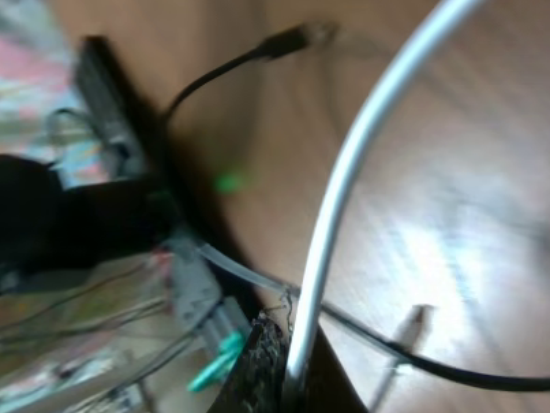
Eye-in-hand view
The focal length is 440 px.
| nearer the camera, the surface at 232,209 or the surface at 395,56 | the surface at 395,56 |
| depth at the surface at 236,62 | 31.7 centimetres |
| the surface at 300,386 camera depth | 7.5 centimetres |
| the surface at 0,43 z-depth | 78.2 centimetres |
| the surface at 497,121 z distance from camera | 20.2 centimetres |
